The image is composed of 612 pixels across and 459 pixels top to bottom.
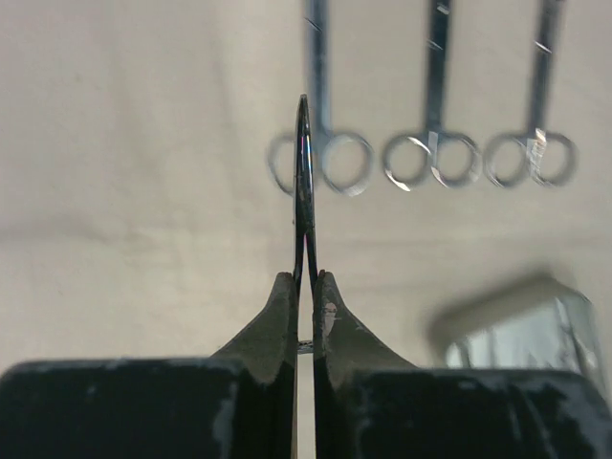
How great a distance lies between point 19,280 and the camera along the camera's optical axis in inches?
8.67

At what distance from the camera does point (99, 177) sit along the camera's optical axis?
0.211 m

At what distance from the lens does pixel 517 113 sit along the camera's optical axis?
0.724 feet

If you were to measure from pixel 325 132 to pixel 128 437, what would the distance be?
0.197 meters

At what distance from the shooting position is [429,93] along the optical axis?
0.214 meters

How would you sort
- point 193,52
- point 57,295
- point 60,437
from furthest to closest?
point 57,295, point 193,52, point 60,437

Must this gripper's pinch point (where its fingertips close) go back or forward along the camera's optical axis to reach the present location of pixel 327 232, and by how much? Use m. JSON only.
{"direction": "forward", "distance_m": 0.079}

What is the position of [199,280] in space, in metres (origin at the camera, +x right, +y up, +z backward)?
(-0.059, -0.028, -0.228)

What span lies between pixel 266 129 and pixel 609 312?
24.1cm

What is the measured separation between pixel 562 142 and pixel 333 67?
135 millimetres

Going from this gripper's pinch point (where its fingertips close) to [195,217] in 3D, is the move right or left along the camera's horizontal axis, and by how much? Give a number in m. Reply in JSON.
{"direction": "left", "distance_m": 0.059}

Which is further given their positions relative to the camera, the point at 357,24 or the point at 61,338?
the point at 61,338

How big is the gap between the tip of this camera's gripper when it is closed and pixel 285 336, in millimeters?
61

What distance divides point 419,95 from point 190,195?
0.130 metres

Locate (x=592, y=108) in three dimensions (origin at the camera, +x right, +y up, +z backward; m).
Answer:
(0.158, 0.067, -0.223)

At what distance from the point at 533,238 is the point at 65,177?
0.259 meters

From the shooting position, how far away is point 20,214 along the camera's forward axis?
0.695 feet

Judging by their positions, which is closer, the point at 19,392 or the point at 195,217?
the point at 19,392

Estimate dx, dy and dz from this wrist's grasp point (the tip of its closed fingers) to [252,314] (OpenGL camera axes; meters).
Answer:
(-0.031, -0.029, -0.087)

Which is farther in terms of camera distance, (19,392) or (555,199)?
(555,199)

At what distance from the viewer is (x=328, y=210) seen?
0.225 metres

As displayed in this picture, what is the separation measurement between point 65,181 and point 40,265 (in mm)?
48

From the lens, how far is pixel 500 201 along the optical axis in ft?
0.761

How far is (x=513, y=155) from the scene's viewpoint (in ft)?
0.742

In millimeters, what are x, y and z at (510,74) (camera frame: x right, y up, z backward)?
(108, 82, -215)

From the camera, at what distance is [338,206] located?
225 millimetres

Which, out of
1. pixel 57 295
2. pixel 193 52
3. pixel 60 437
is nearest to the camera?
pixel 60 437
